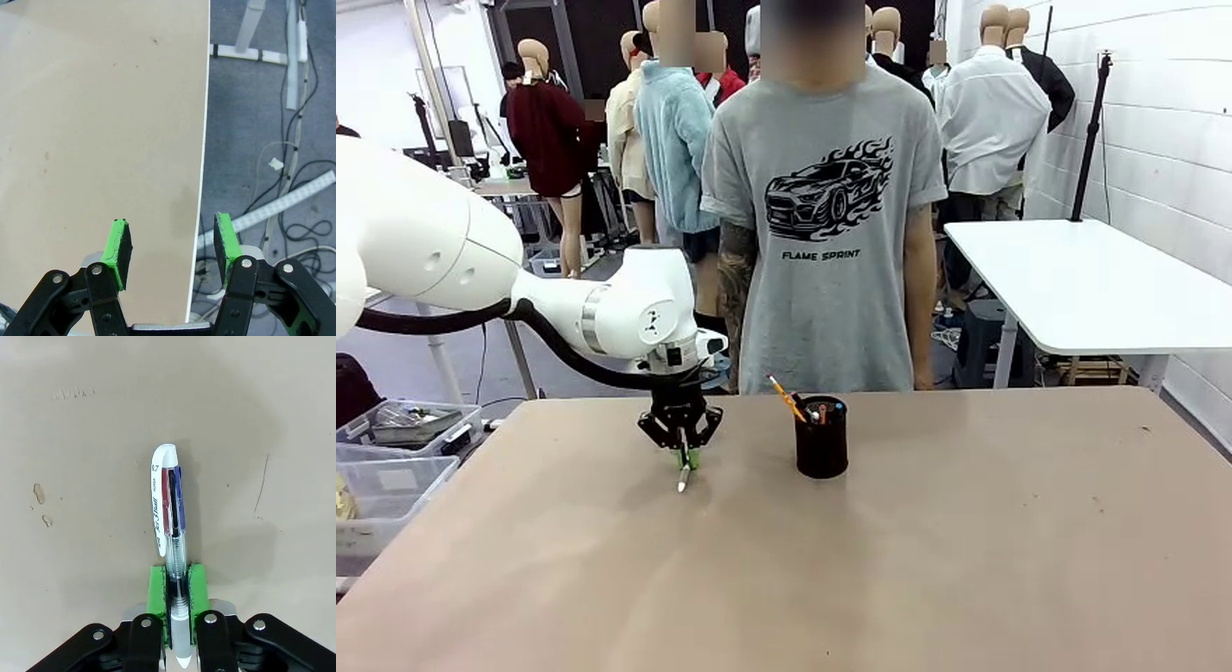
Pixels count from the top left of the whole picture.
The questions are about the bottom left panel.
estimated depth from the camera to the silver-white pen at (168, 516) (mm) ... 133
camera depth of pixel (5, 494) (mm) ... 138
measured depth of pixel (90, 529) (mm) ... 147
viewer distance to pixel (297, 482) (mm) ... 139
